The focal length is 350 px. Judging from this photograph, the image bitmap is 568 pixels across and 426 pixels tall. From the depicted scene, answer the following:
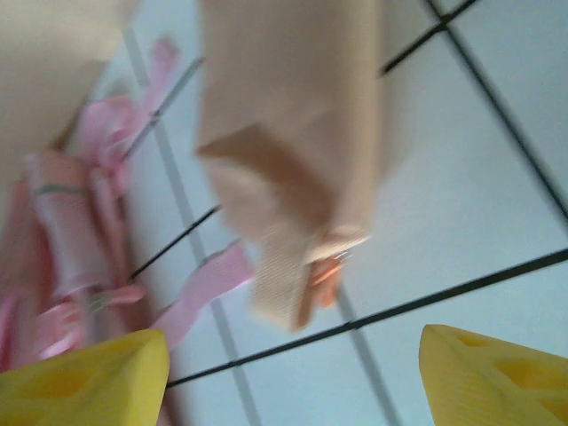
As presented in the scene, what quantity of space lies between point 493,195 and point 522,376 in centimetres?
8.3

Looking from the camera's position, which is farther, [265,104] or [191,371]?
[191,371]

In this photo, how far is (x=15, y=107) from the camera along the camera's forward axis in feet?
1.135

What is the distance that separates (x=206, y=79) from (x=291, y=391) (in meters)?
0.192

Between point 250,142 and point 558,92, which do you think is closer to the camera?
point 558,92

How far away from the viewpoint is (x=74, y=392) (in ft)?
0.202

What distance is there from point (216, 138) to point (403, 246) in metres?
0.114

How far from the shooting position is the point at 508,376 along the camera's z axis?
2.71 inches

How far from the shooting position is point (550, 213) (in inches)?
4.86

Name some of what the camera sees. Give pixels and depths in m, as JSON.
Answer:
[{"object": "blurred pouch", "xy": [302, 160], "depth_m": 0.152}]

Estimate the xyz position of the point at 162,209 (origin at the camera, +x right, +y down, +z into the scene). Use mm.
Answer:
(-99, -6, 285)

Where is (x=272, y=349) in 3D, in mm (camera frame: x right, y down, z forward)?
(-7, 81, 213)

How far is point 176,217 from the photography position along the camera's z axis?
274mm

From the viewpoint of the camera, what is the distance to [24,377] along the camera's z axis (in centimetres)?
6.6

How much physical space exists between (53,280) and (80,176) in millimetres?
101

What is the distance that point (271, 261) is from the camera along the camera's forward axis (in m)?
0.146

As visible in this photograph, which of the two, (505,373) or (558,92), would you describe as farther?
(558,92)

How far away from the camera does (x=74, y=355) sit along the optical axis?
2.92 inches
